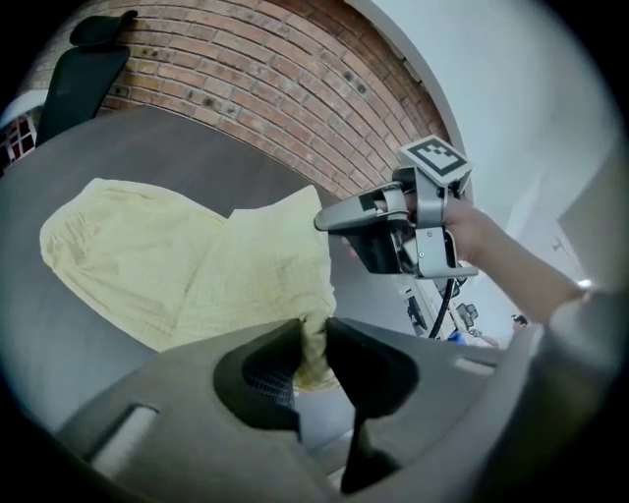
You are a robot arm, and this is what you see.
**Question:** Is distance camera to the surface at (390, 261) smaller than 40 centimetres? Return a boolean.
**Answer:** true

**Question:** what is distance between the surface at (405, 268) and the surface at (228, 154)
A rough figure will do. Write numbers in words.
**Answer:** fifty-three centimetres

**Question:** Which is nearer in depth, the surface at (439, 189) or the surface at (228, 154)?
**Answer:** the surface at (439, 189)

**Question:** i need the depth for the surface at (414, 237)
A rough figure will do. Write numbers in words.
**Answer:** thirteen centimetres

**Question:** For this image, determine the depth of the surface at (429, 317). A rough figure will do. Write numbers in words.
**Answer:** seventy-two centimetres

